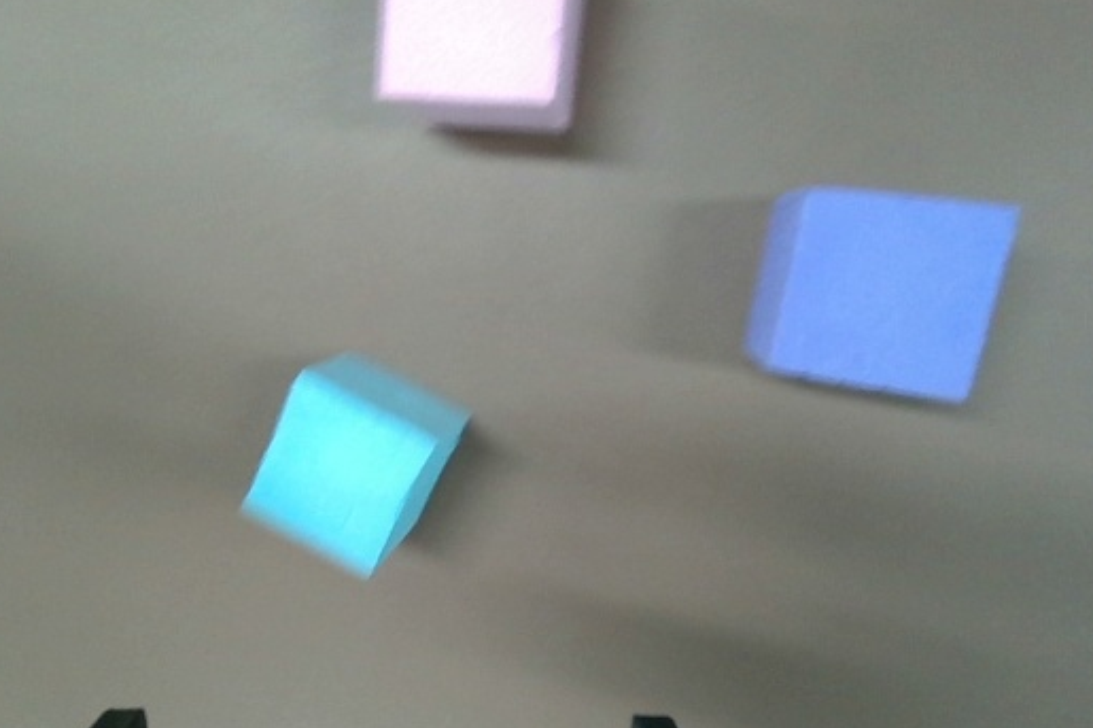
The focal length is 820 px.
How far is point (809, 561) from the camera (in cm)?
34.0
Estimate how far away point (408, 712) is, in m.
0.401
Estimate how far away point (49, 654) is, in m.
0.448
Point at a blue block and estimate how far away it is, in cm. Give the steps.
Position in the image: (881, 281)
Edge pixels: (864, 389), (896, 194)
Span in the image = sqrt((896 - 864)^2 + (389 - 194)^2) = 198 px
Physical span: about 6.0 cm
Distance = focal length * physical span / span in the image = 820 * 6.0 / 198 = 24.8 cm
